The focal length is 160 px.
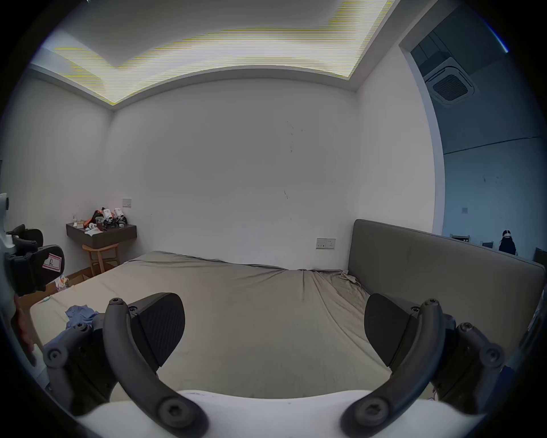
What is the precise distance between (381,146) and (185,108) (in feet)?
6.112

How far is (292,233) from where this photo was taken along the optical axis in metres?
1.394

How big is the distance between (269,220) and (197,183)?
735mm

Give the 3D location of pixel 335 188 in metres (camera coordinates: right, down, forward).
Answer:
(0.549, -0.272, 1.348)

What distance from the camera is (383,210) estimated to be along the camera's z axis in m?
0.995

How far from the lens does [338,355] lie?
46.4cm

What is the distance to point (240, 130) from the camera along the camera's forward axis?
129.9 cm

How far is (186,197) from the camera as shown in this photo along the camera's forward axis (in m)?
1.366

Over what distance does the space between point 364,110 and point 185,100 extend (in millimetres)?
1816

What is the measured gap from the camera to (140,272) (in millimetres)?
917

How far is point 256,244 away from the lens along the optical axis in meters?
1.408

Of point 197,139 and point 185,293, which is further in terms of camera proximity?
point 197,139

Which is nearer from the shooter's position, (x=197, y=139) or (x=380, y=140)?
(x=380, y=140)

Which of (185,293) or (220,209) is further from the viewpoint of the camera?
(220,209)

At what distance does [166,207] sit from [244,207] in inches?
31.50

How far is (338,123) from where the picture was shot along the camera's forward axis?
1.283m

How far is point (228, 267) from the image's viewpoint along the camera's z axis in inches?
51.29

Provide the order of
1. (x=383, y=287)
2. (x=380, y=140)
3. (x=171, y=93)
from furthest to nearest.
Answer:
1. (x=171, y=93)
2. (x=380, y=140)
3. (x=383, y=287)

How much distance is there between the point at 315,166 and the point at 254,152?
1.779ft

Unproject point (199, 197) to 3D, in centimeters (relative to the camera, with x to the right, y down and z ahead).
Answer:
(-67.0, -20.2, 136.6)

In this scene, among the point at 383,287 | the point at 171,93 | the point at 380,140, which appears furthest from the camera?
the point at 171,93

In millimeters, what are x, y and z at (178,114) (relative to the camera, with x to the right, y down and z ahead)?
(-993, -1094, 1267)

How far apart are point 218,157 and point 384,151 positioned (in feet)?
4.493
